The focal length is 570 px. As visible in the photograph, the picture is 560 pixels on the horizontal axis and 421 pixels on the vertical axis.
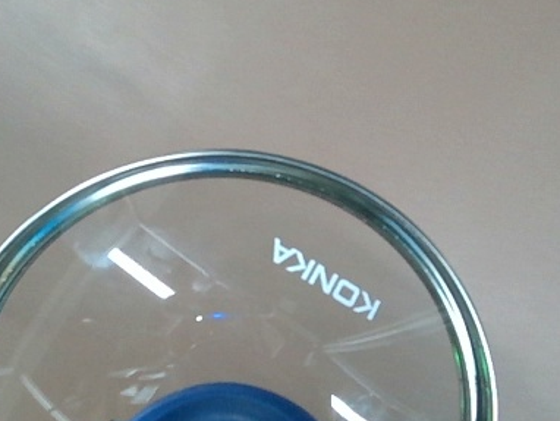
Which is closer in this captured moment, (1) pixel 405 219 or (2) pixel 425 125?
(1) pixel 405 219

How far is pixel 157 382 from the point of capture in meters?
0.367

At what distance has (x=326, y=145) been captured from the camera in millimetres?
413

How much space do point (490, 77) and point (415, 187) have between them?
0.094 meters

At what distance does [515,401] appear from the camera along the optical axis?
17.36 inches

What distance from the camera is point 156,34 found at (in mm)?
397

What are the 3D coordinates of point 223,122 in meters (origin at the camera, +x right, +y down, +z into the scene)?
(-0.040, -0.061, 0.405)

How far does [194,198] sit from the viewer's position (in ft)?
1.248

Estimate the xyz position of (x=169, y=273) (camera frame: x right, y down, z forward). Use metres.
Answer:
(-0.073, 0.042, 0.371)

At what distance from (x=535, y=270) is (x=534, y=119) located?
113mm

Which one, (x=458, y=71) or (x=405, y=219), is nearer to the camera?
(x=405, y=219)

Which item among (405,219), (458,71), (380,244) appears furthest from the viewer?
(458,71)

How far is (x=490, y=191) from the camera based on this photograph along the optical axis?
426 millimetres

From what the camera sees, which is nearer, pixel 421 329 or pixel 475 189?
pixel 421 329

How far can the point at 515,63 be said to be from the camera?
42.0 cm

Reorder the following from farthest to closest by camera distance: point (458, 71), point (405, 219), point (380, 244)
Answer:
point (458, 71) > point (380, 244) > point (405, 219)

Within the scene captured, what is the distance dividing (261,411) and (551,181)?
367 mm

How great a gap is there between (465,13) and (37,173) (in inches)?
12.67

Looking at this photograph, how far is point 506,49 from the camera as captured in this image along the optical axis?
0.419 m

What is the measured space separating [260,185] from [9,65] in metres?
0.190

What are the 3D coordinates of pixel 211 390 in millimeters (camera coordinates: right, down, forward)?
(-17, 45, 137)

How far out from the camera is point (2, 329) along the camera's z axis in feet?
1.195

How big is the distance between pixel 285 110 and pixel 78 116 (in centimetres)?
14.4
